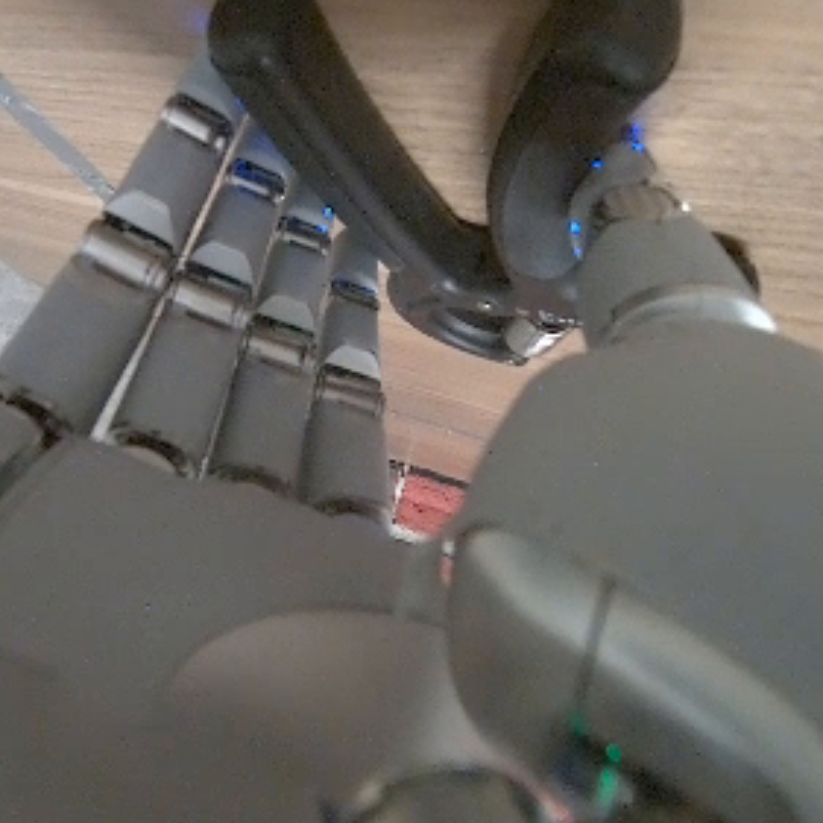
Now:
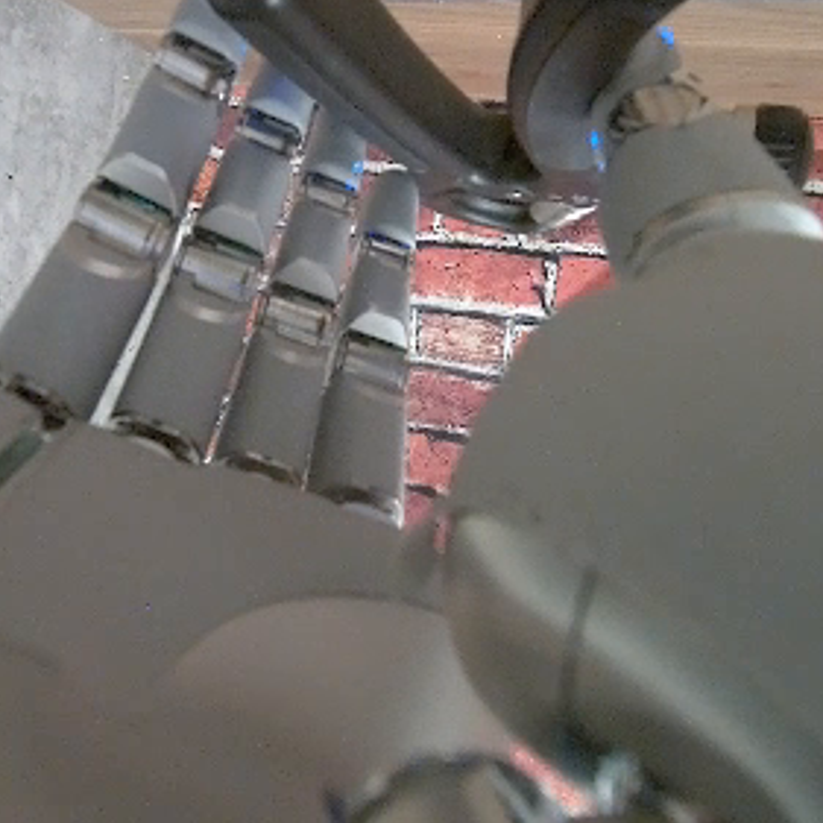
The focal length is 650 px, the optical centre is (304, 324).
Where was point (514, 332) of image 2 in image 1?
hidden
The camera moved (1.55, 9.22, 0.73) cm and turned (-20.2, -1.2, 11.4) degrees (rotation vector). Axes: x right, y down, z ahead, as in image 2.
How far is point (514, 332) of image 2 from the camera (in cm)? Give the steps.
Same point in image 1: hidden, so can't triangulate
Estimated depth ≈ 71.9 cm
